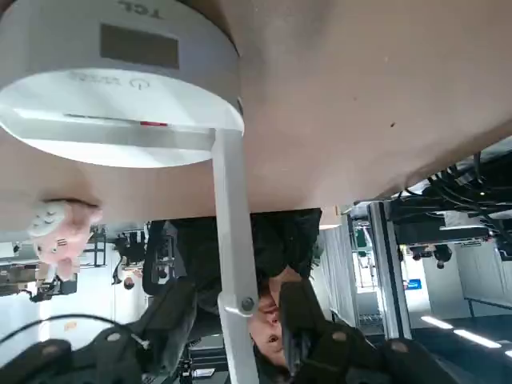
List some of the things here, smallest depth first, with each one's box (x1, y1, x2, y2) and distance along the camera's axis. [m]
white desk lamp: [0, 0, 258, 383]; 0.120 m
pink plush toy: [28, 200, 102, 280]; 0.417 m

